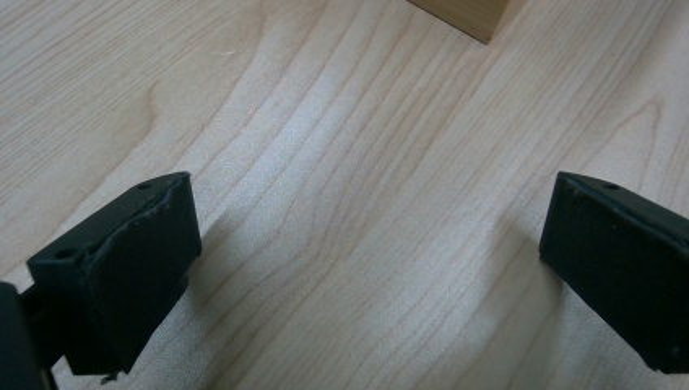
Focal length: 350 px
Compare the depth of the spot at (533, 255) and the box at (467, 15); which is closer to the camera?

the spot at (533, 255)

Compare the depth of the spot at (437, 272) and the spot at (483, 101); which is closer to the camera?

the spot at (437, 272)

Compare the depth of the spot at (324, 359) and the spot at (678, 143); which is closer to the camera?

the spot at (324, 359)

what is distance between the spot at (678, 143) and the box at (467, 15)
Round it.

8 cm

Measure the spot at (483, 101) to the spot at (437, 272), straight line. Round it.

6 cm

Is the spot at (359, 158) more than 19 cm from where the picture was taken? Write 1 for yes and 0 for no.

0

